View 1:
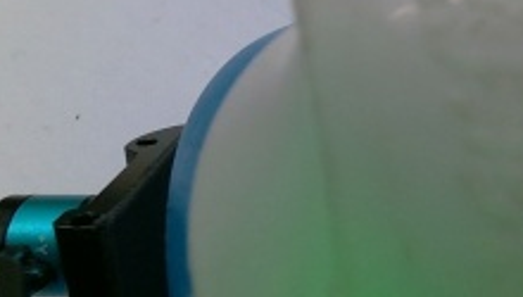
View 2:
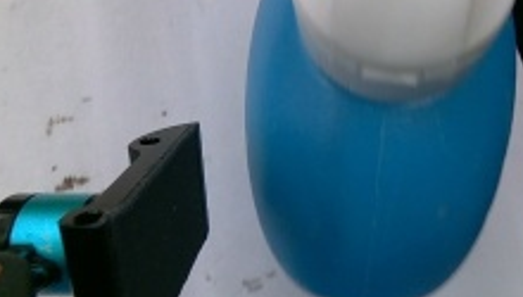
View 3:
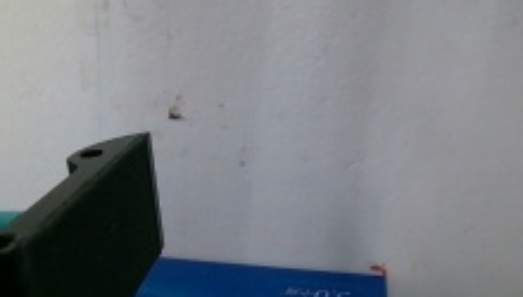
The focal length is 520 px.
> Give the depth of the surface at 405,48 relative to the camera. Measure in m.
~0.25 m.
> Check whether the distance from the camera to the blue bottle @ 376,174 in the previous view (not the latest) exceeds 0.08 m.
Yes.
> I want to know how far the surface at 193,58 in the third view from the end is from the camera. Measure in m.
~0.25 m.
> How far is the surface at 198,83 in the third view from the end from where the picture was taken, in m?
~0.24 m.
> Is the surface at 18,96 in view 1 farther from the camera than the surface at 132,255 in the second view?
Yes.
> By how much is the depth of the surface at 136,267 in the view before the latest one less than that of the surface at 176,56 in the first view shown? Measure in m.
0.17 m.
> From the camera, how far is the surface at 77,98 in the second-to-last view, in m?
~0.28 m.
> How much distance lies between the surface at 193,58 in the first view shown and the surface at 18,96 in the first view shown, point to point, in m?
~0.08 m.
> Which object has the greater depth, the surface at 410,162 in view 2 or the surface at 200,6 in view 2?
The surface at 200,6 in view 2.
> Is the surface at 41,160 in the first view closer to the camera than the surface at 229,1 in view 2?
Yes.
